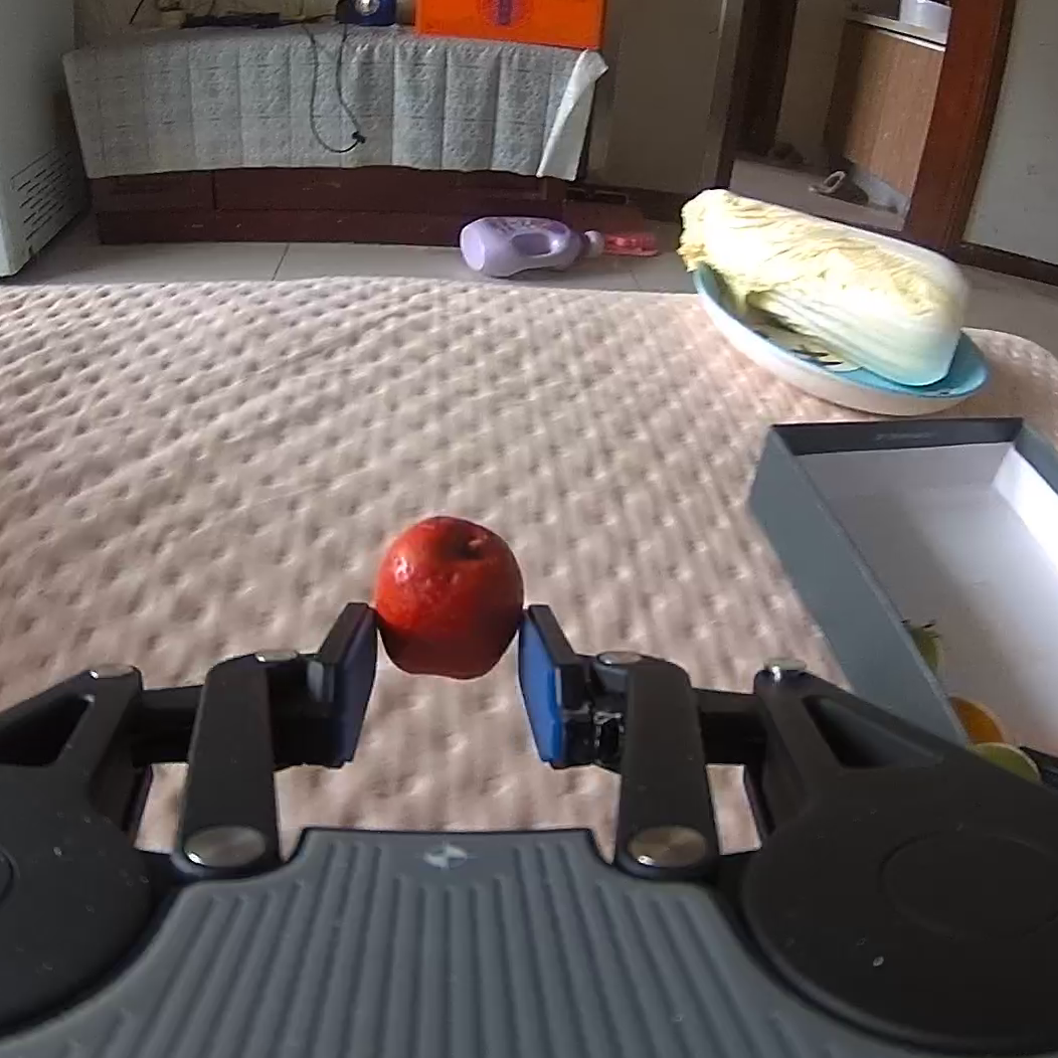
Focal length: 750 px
> Relative to the blue-rimmed plate located at [854, 396], tell me if the red apple is right or left in the image.
Left
> Keeping the red apple where it is, which way must the napa cabbage be moved to reach it, right or left?
Left
> I'm curious, is the red apple narrower than 1.6 centimetres? Return a boolean.
False
> Considering only the image's vertical axis, to reach the red apple, which way does the blue-rimmed plate located at [854, 396] need to move?
Down
> In the frame, which way do you look from the red apple to find the napa cabbage: down or up?
Up
> depth check: moving the red apple to the blue-rimmed plate located at [854, 396], does it go closer to the camera or farther from it?
Farther
> If a person carried the red apple to the napa cabbage, would they be moving it farther from the camera or closer to the camera?
Farther
